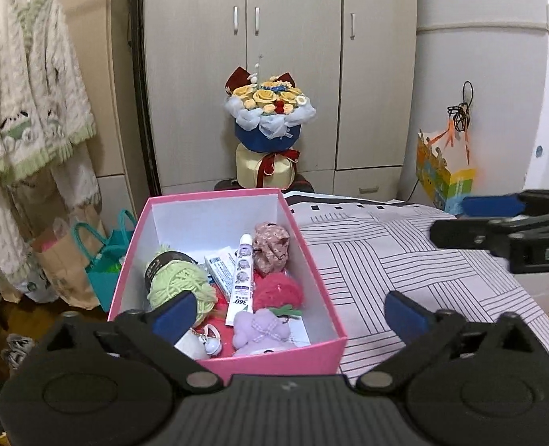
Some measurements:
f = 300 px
Find the distance between the spot at (152, 108) and the camera. Round it. Tell me briefly.
Around 92 centimetres.
What's the distance from my viewpoint to the spot at (335, 168)? Round it. Tell me briefly.
It's about 119 centimetres away.
Does the spot at (293, 168) lie farther from the camera than the spot at (104, 169)? True or false?
False.
Give me the depth of the spot at (272, 360). Round it. Tell me briefly.
Close to 21 centimetres.
Estimate depth: the spot at (285, 20). Round it. Tell me briefly.
Estimated at 85 centimetres.
Depth reading at the spot at (127, 88)? Round it. Tell me briefly.
The camera is 103 centimetres from the spot at (127, 88).
Say how far the spot at (335, 168) is from the spot at (285, 20). Round it. Tell me briefly.
It's about 62 centimetres.
